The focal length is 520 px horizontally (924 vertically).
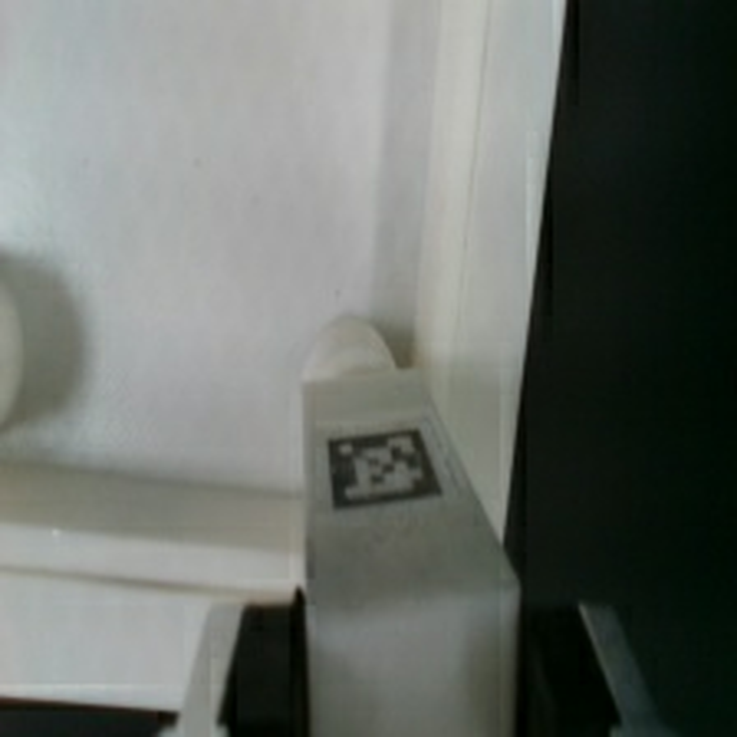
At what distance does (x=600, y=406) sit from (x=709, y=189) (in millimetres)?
56

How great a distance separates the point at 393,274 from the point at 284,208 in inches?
1.41

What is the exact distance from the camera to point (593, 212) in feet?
0.579

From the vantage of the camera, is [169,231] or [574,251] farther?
[574,251]

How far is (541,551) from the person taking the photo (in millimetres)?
189

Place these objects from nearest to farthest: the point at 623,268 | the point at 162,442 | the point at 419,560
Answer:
the point at 419,560, the point at 162,442, the point at 623,268

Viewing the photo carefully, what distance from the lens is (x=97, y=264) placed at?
152 mm

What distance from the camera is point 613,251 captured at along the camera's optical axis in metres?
0.179

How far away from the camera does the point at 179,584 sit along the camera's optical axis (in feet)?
0.465

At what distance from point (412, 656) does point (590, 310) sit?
0.140m

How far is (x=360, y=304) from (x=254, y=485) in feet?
0.155

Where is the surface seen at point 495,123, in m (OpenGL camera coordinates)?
(0.032, 0.036, -0.139)

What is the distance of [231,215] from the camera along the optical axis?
156 mm

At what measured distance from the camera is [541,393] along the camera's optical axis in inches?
7.15

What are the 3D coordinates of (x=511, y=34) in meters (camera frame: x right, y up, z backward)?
(0.036, 0.048, -0.137)

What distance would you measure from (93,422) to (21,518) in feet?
0.084

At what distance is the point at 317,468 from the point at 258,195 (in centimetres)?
8.4

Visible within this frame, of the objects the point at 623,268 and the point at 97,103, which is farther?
the point at 623,268

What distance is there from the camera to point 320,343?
0.161 m

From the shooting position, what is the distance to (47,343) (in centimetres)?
15.2

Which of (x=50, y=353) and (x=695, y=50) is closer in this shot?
(x=50, y=353)

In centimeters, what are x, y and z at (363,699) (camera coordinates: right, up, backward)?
(-0.1, -2.3, -6.3)

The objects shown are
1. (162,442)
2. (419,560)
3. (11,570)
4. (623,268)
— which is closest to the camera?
(419,560)
